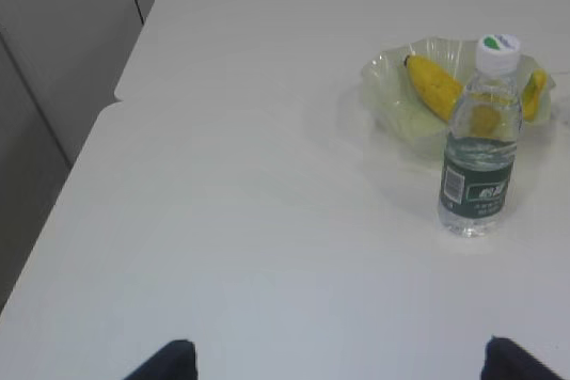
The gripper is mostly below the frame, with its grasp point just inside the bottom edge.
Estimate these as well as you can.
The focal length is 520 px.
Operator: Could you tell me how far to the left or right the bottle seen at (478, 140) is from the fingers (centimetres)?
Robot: 11.7 centimeters to the right
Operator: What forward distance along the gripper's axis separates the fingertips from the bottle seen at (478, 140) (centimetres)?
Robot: 32.8 centimeters
